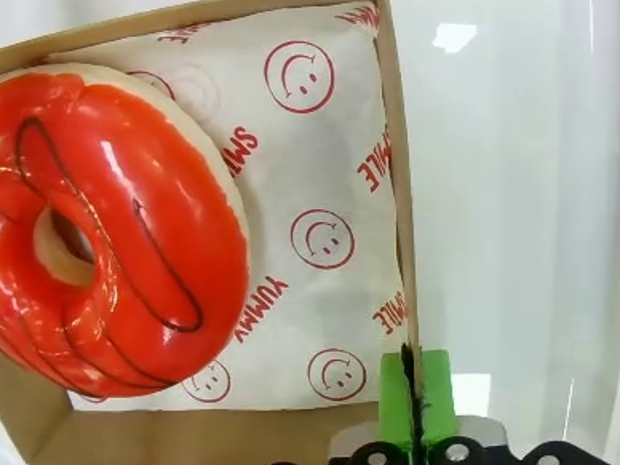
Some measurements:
Q: Range to the point at (306, 96)?
A: 14.1 cm
Q: Depth of the cardboard tray at (400, 151) from the viewer?
A: 12.7 cm
Q: From where this photo was taken, how far away is the point at (592, 109)?
A: 12.6 cm
Q: How far back from the lens is the point at (47, 304)?
A: 13.6 cm
Q: need distance the point at (98, 395) to the cardboard tray at (400, 151)
A: 10.2 cm
